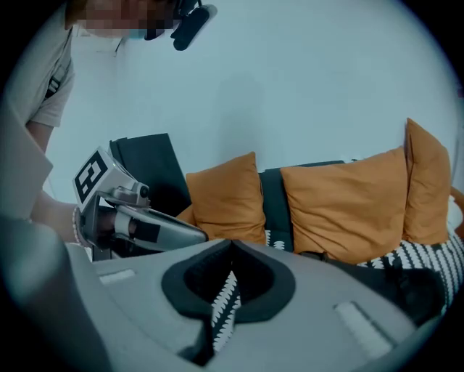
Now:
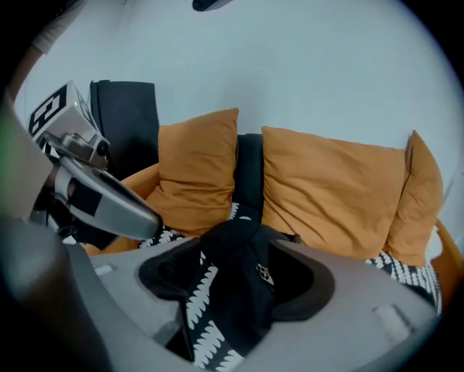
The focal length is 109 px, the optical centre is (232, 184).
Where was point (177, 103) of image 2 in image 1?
[194, 150]
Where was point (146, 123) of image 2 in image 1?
[169, 171]
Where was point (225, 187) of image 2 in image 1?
[258, 222]
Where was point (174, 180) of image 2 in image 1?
[212, 222]
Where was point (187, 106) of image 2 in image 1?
[205, 152]
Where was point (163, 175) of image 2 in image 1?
[200, 218]
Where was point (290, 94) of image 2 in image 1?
[294, 128]
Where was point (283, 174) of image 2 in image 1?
[305, 205]
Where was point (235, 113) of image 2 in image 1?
[253, 157]
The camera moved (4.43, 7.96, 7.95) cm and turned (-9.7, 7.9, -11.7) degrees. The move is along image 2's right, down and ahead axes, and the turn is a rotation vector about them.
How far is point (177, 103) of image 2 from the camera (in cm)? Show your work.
Same point in image 1: (194, 150)
Lens distortion: too large to triangulate
Depth by eye ≈ 48.1 cm
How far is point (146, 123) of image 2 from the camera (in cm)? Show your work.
Same point in image 1: (169, 171)
Lens distortion: too large to triangulate
Depth by eye ≈ 52.2 cm
